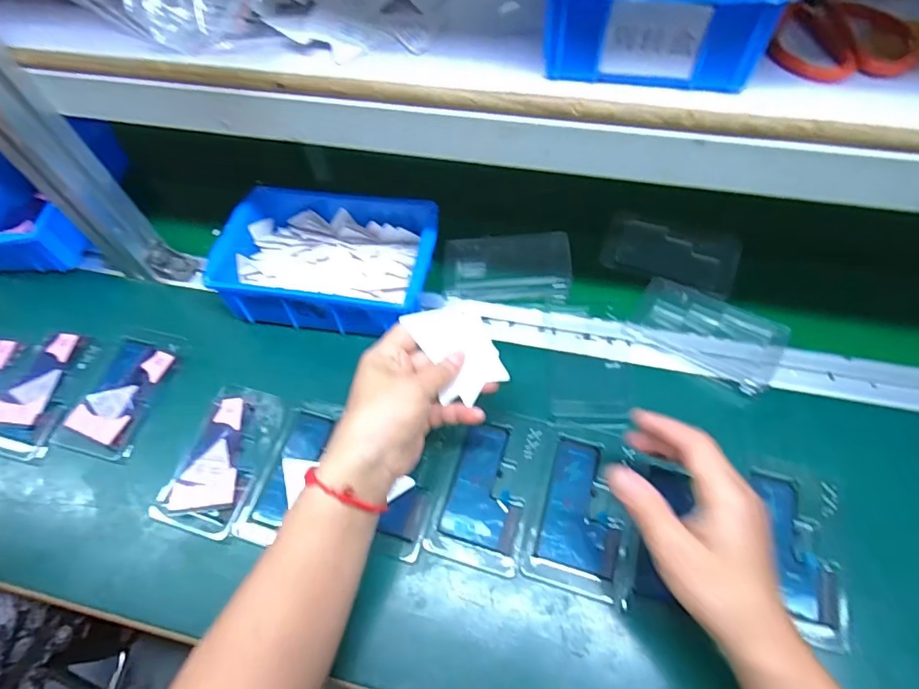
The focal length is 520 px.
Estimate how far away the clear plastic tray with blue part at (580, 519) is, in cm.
41.4
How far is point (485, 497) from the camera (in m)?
0.42
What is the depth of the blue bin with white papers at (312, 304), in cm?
52.2
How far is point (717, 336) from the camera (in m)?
0.47
